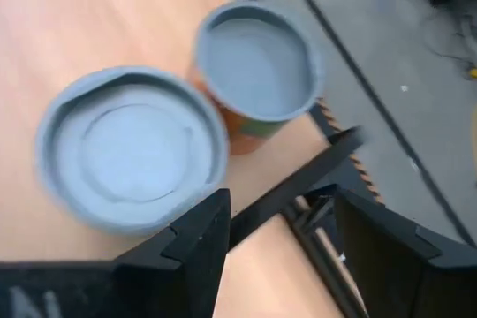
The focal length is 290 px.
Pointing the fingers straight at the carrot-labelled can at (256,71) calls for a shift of 0.01 m left and 0.05 m up.
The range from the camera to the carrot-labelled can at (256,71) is 0.14 m.
